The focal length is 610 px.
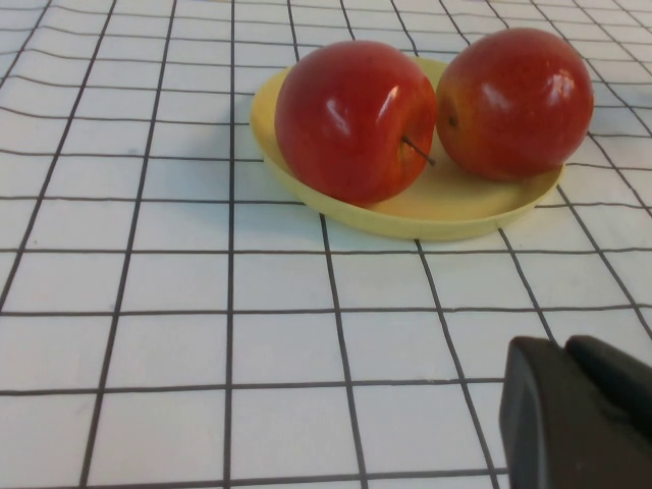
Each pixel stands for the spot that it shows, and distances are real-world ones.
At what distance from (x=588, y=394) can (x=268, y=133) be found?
29.7cm

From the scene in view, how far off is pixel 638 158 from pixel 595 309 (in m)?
0.159

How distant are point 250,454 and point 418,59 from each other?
0.315 metres

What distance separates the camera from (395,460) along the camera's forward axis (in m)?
0.229

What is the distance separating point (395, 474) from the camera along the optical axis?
0.738 feet

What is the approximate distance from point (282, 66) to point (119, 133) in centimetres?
14.2

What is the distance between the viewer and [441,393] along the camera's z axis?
9.96 inches

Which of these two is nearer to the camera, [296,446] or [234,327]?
[296,446]

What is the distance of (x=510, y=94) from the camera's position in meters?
0.311

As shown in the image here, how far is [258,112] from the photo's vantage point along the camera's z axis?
1.218 feet

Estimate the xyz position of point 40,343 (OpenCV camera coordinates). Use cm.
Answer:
(-11.5, 3.7, 25.3)

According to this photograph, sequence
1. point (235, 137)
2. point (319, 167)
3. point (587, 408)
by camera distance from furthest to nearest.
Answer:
1. point (235, 137)
2. point (319, 167)
3. point (587, 408)

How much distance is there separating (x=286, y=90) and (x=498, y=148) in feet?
0.377

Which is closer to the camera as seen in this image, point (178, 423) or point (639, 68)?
point (178, 423)

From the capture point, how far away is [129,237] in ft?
1.002

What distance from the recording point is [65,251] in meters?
0.294

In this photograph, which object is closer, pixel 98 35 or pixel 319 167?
pixel 319 167

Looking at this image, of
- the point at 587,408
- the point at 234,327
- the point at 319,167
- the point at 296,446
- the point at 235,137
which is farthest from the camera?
the point at 235,137

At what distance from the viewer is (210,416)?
0.236 meters

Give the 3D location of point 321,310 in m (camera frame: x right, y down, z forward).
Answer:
(0.000, 0.026, 0.281)

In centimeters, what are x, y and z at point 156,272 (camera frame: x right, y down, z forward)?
(-7.8, 0.9, 28.9)

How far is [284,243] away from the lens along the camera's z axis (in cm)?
31.3

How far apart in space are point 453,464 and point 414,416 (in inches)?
0.92
